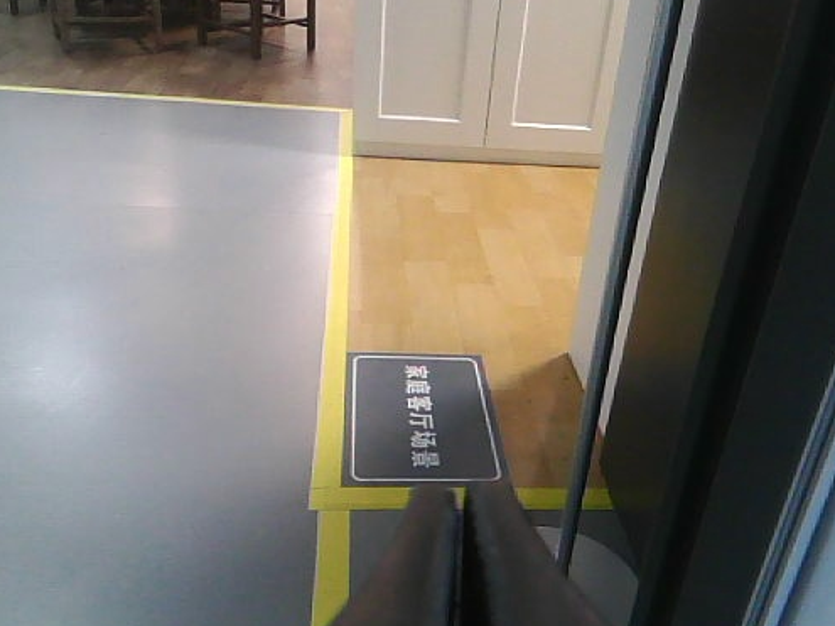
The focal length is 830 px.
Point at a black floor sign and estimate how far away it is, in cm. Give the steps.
Pixel: (422, 420)
Edge pixels: (346, 419), (493, 419)
Size in pixels = 493 - 346 = 147 px
True size ≈ 30.4 cm
Depth = focal length * true size / size in pixels = 830 * 30.4 / 147 = 171.6 cm
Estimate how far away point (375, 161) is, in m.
3.117
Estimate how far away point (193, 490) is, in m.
1.499
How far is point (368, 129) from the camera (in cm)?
316.2
